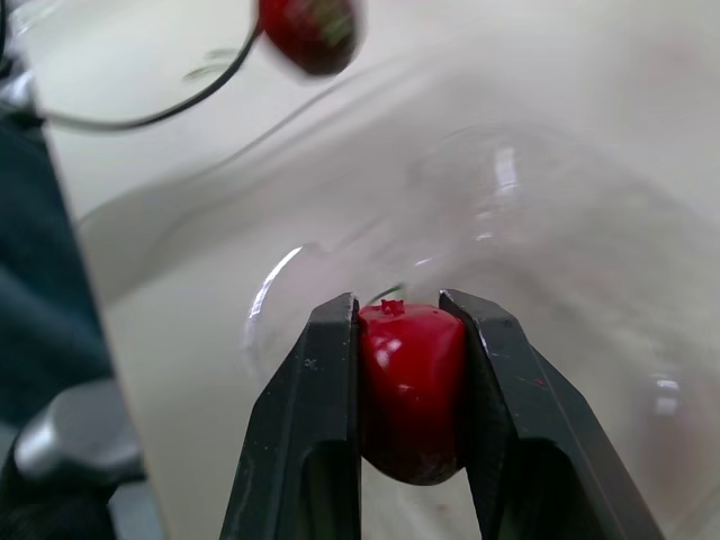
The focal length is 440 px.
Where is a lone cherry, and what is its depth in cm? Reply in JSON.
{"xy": [411, 384], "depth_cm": 6.9}
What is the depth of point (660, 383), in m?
0.19
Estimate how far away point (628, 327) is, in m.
0.20
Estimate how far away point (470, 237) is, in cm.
24.2
